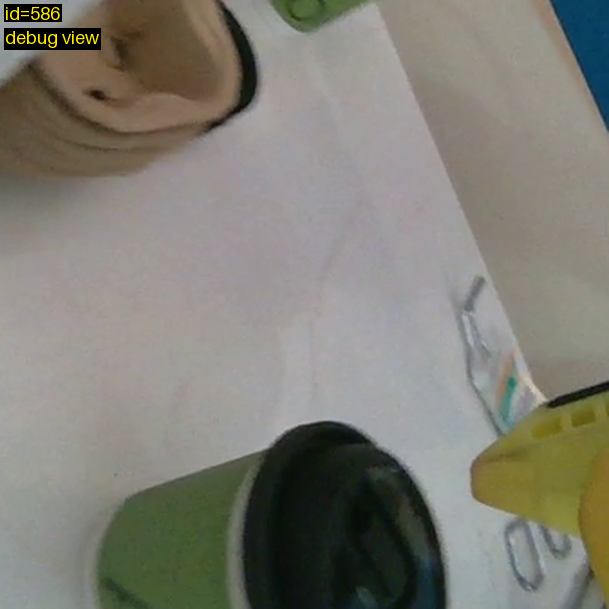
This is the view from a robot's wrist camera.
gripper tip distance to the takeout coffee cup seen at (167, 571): 161 millimetres
